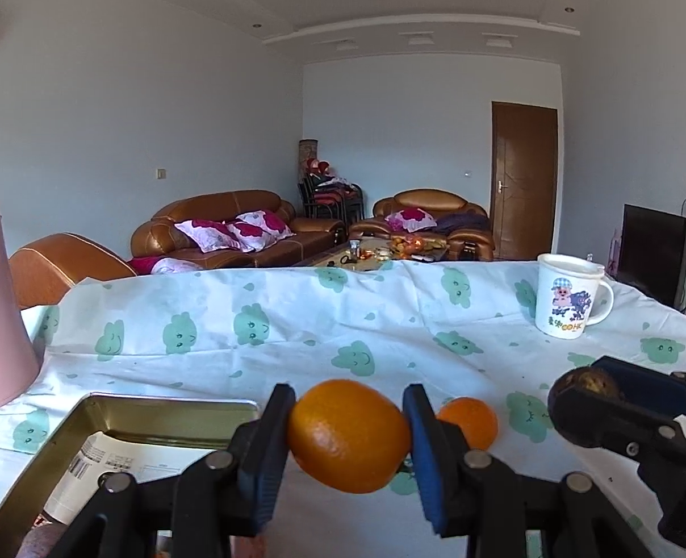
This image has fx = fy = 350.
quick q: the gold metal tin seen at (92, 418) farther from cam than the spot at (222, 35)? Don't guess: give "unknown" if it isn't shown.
no

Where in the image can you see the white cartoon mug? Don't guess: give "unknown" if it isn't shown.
(569, 296)

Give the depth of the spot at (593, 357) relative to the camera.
From where the picture was taken, the spot at (593, 357) is about 33.4 centimeters away.

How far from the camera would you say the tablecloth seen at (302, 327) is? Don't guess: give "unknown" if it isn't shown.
The range from the camera to the tablecloth seen at (302, 327) is 41.8 centimeters.

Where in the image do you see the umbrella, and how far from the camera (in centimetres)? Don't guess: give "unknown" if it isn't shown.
unknown

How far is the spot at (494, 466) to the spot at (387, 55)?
The real-world distance between the spot at (494, 466) and the spot at (387, 55) is approximately 509.5 centimeters.

